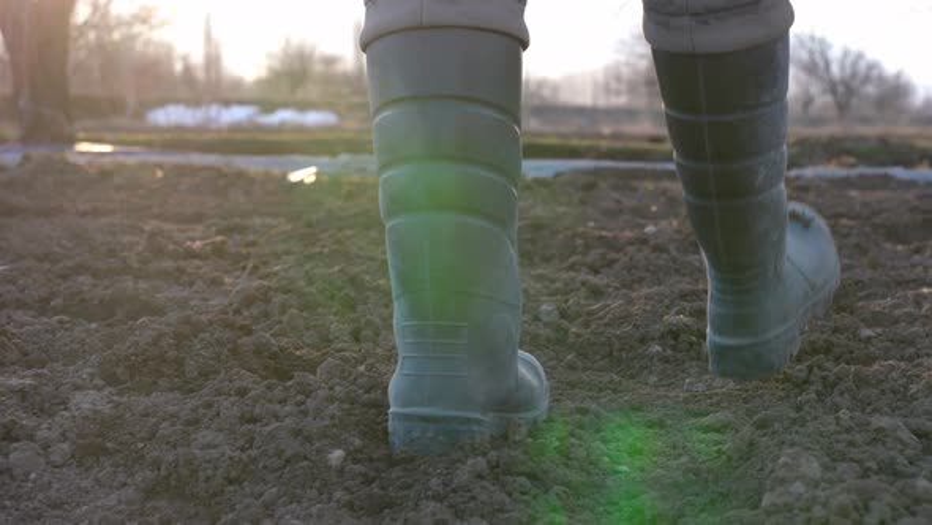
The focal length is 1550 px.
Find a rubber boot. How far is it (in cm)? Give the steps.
Location: (452, 234)
Endpoints: (439, 29), (465, 440)
Apparent size = sqrt((465 - 439)^2 + (440 - 29)^2) = 412 px
Real size: about 35.1 cm
Distance = focal length * real size / apparent size = 1550 * 35.1 / 412 = 132.1 cm
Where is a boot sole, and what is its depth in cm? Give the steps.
Location: (460, 423)
Endpoints: (389, 440), (548, 404)
Apparent size = sqrt((548 - 389)^2 + (440 - 404)^2) = 163 px
Real size: about 14.0 cm
Distance = focal length * real size / apparent size = 1550 * 14.0 / 163 = 133.1 cm
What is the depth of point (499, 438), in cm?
132.2
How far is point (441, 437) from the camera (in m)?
1.318
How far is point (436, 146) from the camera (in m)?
1.315
